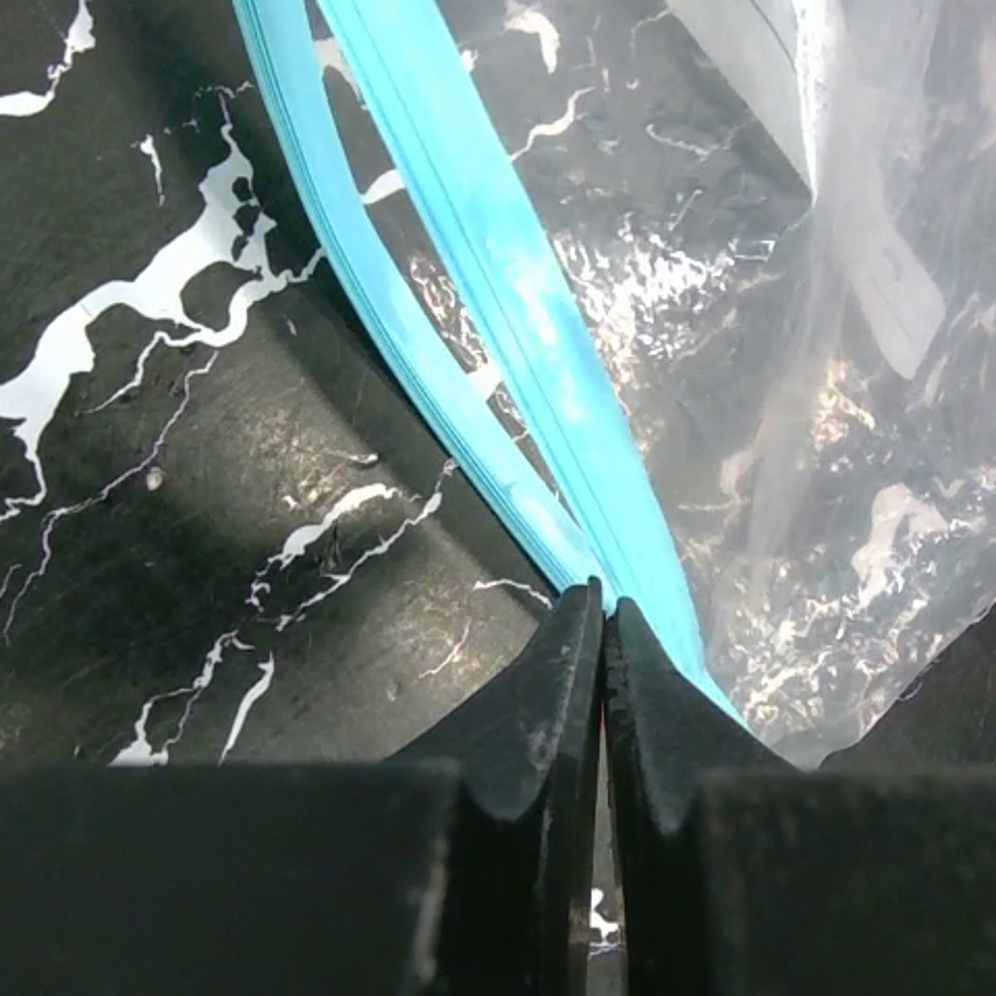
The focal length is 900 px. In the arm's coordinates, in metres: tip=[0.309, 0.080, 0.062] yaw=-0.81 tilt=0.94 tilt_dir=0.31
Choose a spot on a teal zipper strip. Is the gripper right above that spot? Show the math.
Teal zipper strip: at (399, 50)
Where the gripper would land: (481, 580)
Offset right in the picture ≈ -0.035 m
Offset up in the picture ≈ 0.082 m
Picture right, in the arm's axes = (cos(yaw), sin(yaw)) = (cos(-0.81), sin(-0.81)) = (0.689, -0.724)
Picture up, in the arm's axes = (-sin(yaw), cos(yaw)) = (0.724, 0.689)
Move = offset right × picture right + offset up × picture up = -0.035 × (0.689, -0.724) + 0.082 × (0.724, 0.689) = (0.035, 0.082) m
Goal = tip + move = (0.309, 0.080) + (0.035, 0.082) = (0.344, 0.162) m
Distance to move = √(0.035² + 0.082²) = 0.089 m
Lined up (within 0.02 m)? 0.089 ≥ 0.02, so no
